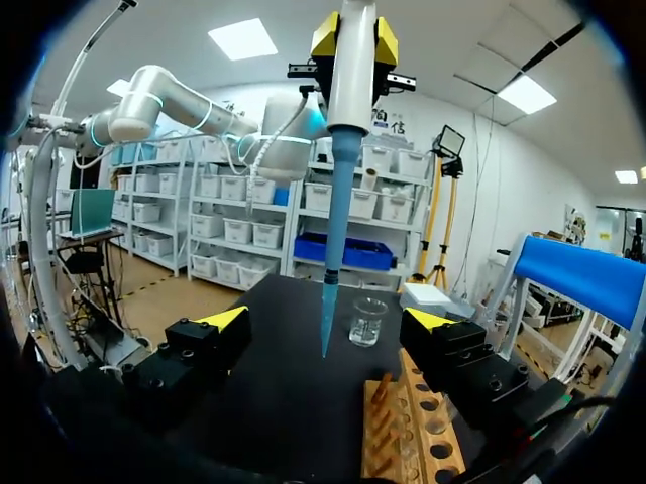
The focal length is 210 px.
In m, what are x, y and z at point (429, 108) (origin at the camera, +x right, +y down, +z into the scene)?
(1.259, -1.573, 2.059)

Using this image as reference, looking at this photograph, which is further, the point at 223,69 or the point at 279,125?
the point at 223,69

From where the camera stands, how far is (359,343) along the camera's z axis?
371 millimetres

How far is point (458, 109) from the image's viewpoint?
200.2 centimetres

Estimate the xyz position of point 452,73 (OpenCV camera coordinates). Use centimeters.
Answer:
(130.2, -169.2, 142.3)

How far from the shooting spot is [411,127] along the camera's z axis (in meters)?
2.125

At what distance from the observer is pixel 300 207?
1.859m

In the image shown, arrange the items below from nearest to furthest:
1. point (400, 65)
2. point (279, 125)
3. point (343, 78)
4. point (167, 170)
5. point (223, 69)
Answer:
point (343, 78) → point (279, 125) → point (400, 65) → point (223, 69) → point (167, 170)

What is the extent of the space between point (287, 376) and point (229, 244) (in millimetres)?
1931

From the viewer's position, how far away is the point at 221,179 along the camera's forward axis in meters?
1.951

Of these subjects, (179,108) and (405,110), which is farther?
(405,110)

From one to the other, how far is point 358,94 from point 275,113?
0.284 m

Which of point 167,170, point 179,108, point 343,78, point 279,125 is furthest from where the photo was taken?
point 167,170

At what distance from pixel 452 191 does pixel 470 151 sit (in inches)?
35.63

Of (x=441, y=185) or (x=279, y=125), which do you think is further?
(x=441, y=185)

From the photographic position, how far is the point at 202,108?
435mm

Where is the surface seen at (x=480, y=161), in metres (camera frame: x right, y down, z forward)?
(1.941, -0.937, 2.054)

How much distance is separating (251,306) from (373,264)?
141.7cm

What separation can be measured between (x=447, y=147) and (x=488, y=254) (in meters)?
1.621

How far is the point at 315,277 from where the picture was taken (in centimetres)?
208.8

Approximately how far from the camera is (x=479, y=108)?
183.3cm

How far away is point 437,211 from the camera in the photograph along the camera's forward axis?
2.171m

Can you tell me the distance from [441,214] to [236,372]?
8.003ft
